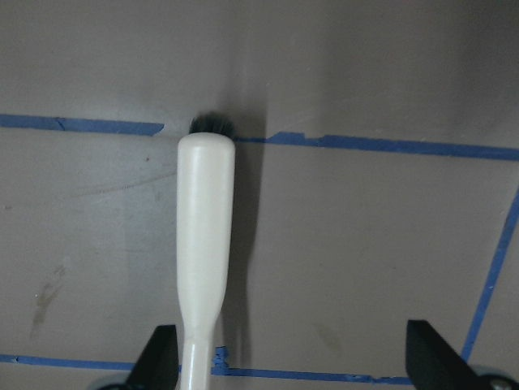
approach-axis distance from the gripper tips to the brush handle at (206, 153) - 13.4cm
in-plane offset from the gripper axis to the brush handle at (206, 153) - 5.4cm to the left; 7.4cm up
